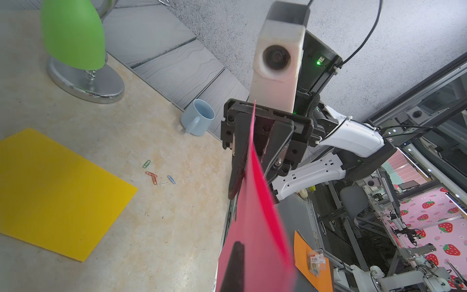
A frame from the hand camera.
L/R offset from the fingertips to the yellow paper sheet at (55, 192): Left by 31.2 centimeters
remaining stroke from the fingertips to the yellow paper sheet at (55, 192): 15.8 centimeters
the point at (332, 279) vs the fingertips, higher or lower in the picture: Lower
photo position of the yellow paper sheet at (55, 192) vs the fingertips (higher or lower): Higher
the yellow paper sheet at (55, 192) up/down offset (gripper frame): Down by 9.0 centimeters
